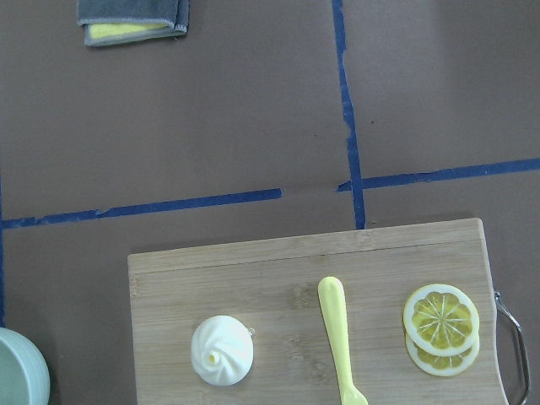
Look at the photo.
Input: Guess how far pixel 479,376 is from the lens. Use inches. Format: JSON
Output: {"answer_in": 12.7}
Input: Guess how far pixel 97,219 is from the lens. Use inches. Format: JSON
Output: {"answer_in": 16.4}
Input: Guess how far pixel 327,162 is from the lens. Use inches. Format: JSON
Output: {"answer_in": 14.8}
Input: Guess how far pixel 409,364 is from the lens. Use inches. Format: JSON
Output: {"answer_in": 13.1}
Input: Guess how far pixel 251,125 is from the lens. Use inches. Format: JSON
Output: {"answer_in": 15.5}
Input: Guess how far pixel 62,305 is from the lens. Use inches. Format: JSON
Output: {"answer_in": 16.4}
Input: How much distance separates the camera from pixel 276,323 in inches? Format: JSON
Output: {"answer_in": 14.1}
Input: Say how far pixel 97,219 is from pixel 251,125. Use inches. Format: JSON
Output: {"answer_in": 7.6}
